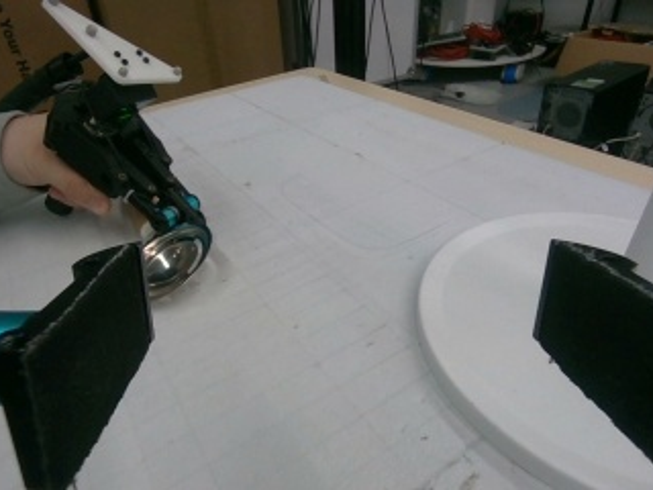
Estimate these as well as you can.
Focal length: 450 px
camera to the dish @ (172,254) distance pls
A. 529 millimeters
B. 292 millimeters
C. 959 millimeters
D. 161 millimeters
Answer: B
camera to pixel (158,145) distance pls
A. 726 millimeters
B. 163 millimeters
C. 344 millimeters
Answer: C
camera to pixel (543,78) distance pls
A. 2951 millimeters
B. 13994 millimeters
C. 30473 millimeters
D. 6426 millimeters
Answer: A
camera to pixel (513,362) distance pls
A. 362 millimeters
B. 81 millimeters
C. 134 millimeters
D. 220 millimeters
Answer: D
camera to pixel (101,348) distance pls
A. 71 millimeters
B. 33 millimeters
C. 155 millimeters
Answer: A
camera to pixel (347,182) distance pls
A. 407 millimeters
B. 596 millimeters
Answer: A
